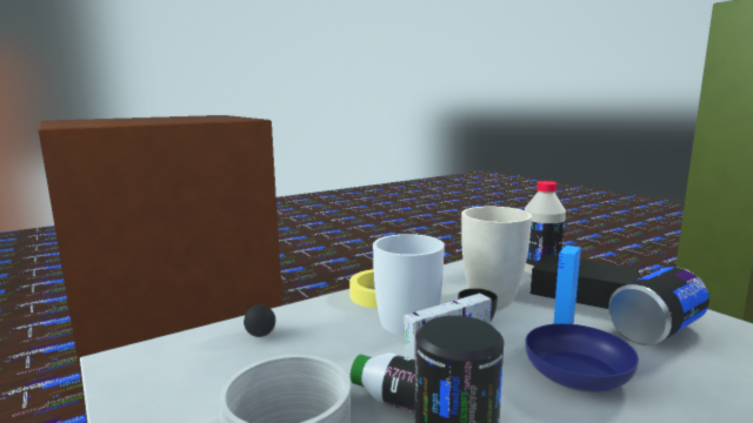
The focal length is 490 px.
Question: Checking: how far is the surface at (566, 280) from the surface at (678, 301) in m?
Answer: 0.13

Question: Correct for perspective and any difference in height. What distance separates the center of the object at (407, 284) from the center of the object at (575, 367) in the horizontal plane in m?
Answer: 0.22

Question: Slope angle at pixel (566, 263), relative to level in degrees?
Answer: 90

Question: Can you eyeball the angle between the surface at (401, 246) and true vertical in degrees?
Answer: 0

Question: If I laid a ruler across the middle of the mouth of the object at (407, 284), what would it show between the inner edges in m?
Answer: 0.08

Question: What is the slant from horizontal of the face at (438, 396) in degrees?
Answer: 90

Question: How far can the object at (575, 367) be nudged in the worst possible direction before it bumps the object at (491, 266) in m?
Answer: 0.11

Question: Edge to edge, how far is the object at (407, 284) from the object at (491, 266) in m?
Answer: 0.06

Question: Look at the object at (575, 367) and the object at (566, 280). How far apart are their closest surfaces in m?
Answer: 0.01

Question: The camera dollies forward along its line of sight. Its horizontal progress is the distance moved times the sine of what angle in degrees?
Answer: 76

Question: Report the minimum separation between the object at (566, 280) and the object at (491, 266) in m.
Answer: 0.07

